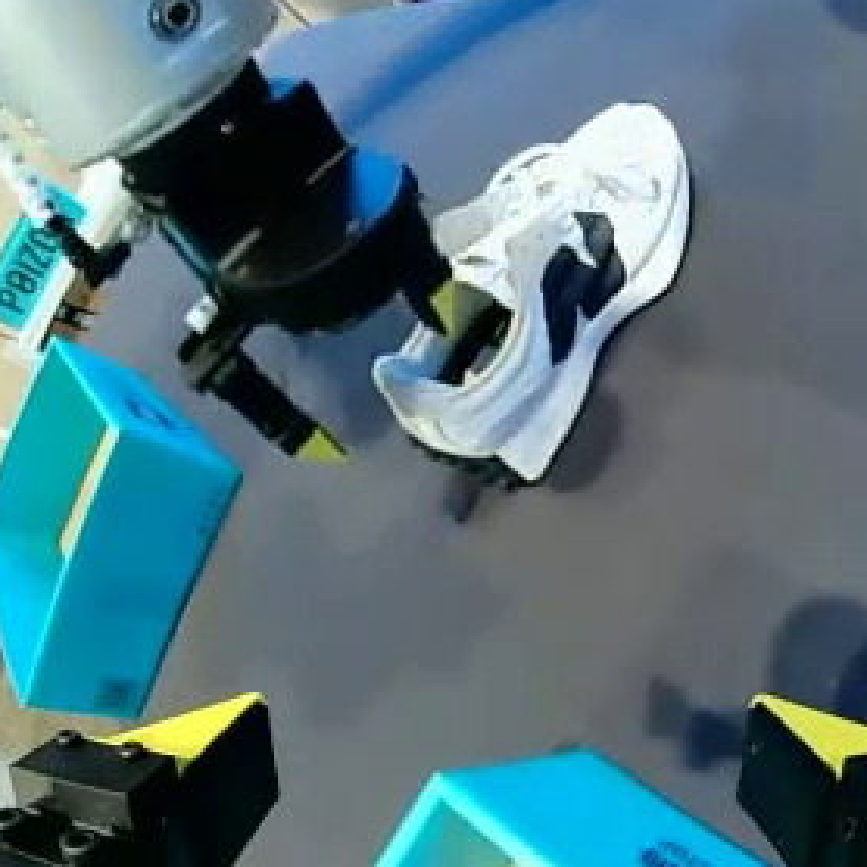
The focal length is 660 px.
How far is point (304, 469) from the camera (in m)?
0.552
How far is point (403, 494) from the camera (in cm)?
48.5
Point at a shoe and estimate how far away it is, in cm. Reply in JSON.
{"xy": [575, 232], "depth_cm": 38.4}
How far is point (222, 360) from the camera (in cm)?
25.2
